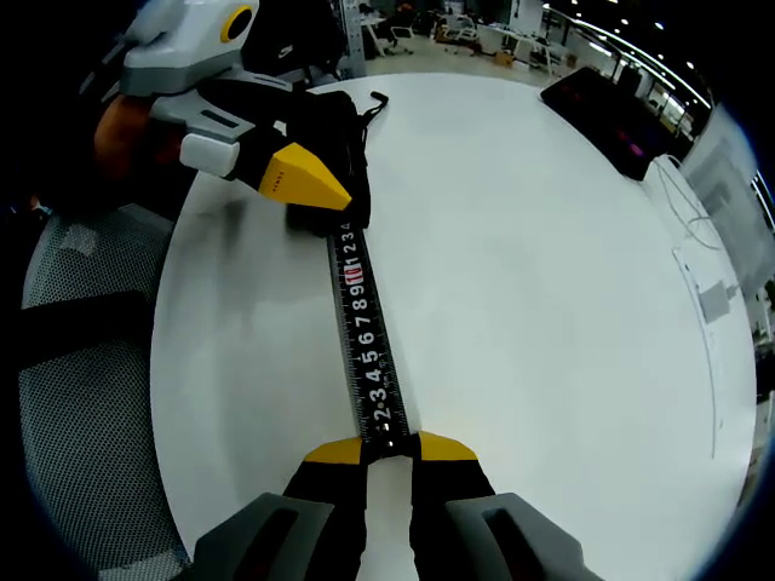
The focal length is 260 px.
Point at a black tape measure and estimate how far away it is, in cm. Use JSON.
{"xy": [372, 380], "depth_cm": 11.7}
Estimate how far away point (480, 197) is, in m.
0.18
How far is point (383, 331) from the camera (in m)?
0.13
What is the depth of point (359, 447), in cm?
9.1
